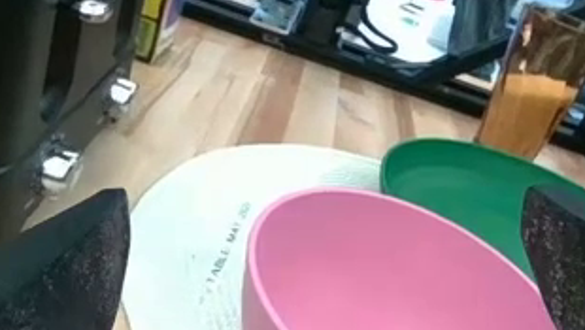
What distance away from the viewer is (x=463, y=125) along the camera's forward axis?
2.360 ft

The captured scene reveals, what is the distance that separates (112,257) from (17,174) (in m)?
0.186

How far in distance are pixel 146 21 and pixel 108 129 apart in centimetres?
13.6

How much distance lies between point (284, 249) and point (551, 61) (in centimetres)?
40.8

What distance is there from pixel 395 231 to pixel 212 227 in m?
0.119

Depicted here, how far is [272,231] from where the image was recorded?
0.975 feet

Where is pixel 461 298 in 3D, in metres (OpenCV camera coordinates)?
(0.087, 0.069, 0.328)

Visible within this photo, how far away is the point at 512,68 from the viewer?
24.04 inches

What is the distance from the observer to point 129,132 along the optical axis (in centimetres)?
45.8

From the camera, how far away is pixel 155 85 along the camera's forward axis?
54.0cm

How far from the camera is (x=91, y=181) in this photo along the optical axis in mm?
391

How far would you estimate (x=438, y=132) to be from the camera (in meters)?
0.675

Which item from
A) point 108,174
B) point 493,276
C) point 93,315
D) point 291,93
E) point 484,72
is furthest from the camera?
point 484,72

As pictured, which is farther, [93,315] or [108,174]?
[108,174]

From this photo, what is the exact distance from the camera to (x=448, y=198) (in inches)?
20.86

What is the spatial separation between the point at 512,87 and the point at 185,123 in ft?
1.088

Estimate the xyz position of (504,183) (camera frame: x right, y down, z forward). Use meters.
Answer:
(0.190, 0.016, 0.557)

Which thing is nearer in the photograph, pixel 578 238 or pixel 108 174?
pixel 578 238

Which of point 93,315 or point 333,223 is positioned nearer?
point 93,315

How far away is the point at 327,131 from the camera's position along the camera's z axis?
58.0 centimetres

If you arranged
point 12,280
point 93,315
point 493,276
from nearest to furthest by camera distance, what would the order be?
1. point 12,280
2. point 93,315
3. point 493,276

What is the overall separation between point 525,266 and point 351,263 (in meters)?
0.197

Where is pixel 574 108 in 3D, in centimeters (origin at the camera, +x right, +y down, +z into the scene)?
(35.1, -7.2, 76.7)
